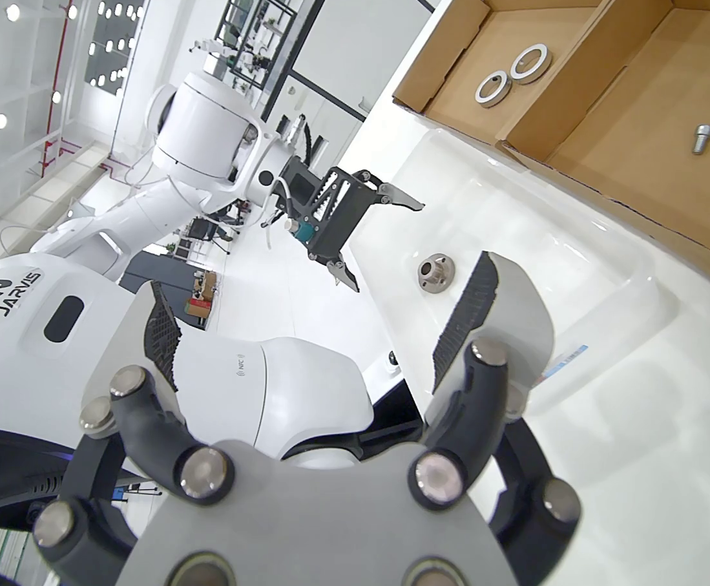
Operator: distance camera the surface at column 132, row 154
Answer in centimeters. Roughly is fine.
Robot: It's roughly 520 centimeters from the lens.
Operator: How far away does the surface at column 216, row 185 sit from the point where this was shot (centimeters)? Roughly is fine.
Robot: 30 centimeters or so.
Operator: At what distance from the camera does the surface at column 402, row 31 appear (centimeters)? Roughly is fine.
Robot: It's about 85 centimeters away.
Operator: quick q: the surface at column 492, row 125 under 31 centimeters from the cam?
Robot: no
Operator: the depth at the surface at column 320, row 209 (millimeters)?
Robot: Maybe 241 millimeters.
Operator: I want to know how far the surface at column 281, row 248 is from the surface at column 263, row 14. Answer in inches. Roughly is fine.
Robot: My estimate is 116 inches.
